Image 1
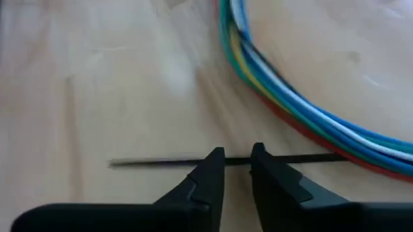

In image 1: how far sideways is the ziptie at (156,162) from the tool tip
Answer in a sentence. With respect to the gripper tips, the lateral displacement of the ziptie at (156,162) is 4.5 cm left.
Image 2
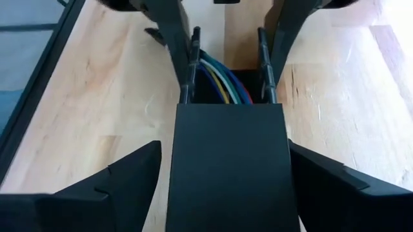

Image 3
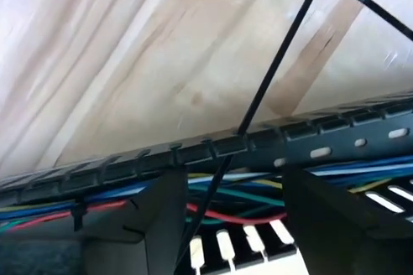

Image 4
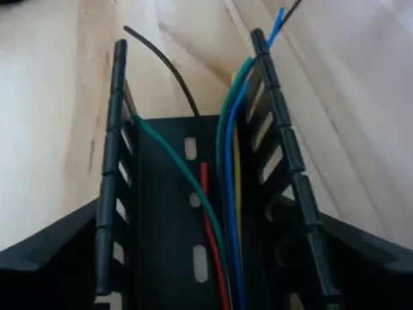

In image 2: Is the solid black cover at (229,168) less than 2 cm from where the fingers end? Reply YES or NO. NO
